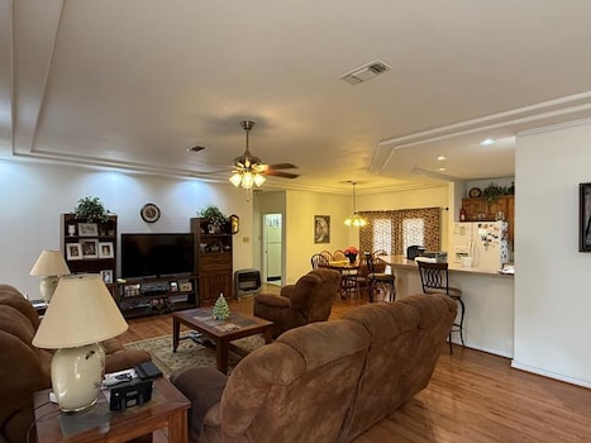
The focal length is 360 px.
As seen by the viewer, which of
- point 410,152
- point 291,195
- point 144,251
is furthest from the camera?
point 291,195

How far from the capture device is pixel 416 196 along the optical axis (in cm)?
935

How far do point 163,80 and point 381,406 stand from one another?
303 cm

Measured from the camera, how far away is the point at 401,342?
2.43m

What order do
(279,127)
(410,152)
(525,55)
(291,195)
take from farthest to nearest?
(291,195), (410,152), (279,127), (525,55)

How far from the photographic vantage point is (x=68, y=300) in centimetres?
161

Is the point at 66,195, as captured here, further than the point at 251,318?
Yes

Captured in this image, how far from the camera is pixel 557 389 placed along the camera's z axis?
358 centimetres

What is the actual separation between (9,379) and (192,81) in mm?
2341

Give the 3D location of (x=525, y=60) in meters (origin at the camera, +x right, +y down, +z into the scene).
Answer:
(1.57, -1.10, 2.58)

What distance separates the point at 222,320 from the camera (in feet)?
13.5

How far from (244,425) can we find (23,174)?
19.1 ft

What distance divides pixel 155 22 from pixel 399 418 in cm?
334

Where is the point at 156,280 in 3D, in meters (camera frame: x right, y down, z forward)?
(-2.58, 1.09, 6.40)

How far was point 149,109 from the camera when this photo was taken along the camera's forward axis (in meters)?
3.44

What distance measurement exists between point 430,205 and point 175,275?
6.31m

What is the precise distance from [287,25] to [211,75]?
33.8 inches

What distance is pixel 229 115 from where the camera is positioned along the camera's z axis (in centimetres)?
363

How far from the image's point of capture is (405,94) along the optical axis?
3.16 meters

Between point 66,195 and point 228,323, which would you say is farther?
point 66,195

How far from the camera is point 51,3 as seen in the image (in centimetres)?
180

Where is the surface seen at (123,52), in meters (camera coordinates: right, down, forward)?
(-1.16, -1.12, 2.37)
